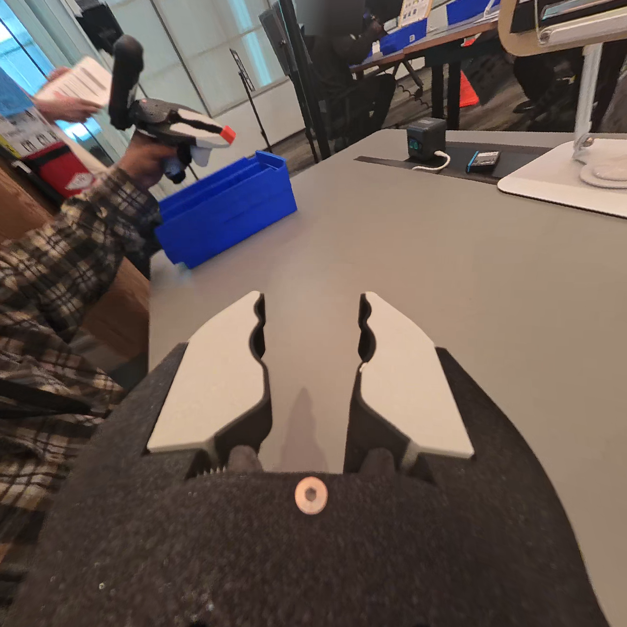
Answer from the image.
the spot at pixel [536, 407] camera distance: 0.192 m
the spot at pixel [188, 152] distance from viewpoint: 0.463 m
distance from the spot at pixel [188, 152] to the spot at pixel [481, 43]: 1.928 m
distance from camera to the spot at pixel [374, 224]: 0.437 m
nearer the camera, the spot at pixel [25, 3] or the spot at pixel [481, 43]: the spot at pixel [481, 43]
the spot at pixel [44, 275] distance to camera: 0.417 m
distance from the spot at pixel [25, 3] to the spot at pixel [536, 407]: 5.410 m
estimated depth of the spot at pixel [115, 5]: 3.287 m
